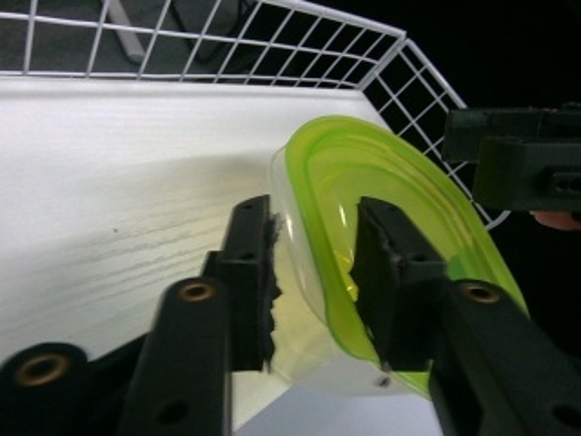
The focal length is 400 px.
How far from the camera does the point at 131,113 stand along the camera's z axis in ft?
0.57

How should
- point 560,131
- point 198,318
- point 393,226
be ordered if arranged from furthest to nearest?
1. point 560,131
2. point 393,226
3. point 198,318

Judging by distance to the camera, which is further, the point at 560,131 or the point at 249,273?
the point at 560,131

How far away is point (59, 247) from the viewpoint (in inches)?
4.95

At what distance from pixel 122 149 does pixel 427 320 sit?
0.14 metres

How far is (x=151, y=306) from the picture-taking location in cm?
13.3

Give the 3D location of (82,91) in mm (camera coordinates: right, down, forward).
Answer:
(-88, -54, 164)

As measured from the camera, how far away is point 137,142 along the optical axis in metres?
0.17

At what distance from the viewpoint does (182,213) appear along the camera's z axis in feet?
0.53

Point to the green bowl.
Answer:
[374,191]

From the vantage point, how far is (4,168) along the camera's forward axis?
12.9cm

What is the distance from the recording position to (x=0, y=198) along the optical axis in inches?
4.84

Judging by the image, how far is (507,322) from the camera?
0.211 ft

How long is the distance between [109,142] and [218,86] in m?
0.08

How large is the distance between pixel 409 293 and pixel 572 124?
155mm

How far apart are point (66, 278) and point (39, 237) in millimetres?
17

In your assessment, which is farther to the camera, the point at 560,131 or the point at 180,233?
the point at 560,131

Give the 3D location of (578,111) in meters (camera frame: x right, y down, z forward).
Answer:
(0.129, -0.048, 0.180)
